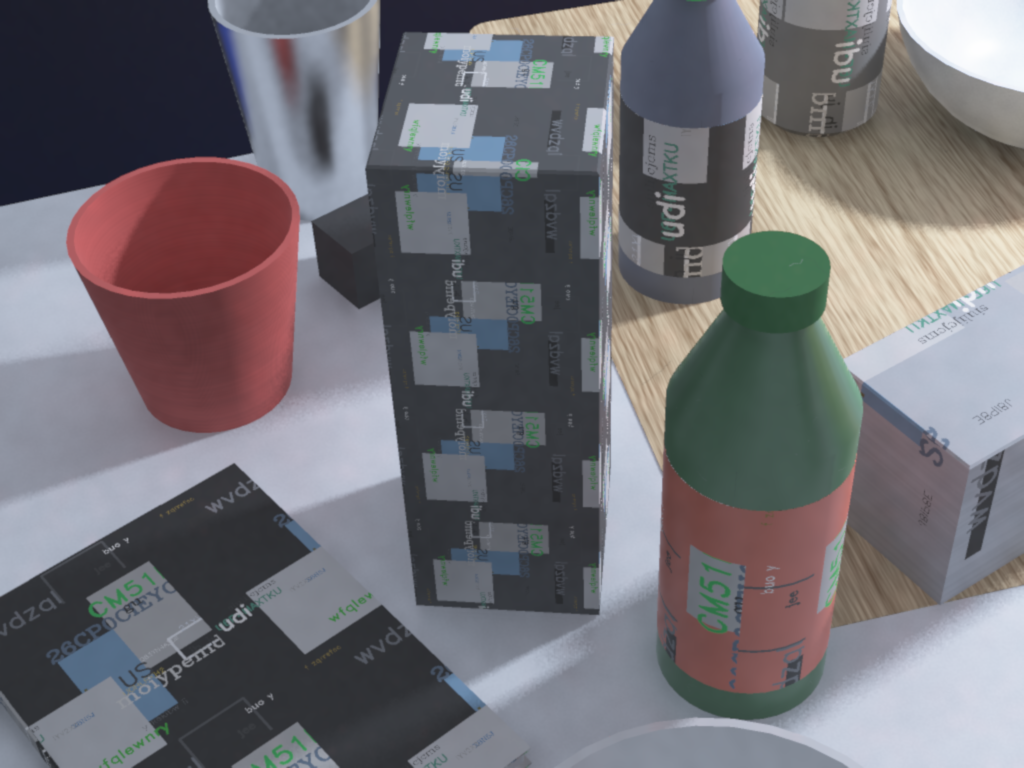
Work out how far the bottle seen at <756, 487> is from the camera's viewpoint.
47.6cm.

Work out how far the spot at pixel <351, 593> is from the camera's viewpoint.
58.8cm.

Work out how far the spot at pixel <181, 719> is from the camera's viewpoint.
55.0cm.

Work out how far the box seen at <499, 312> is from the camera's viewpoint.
49.5cm.

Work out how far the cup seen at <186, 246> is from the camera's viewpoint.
68.3cm.

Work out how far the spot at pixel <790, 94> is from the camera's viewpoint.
78.6cm.

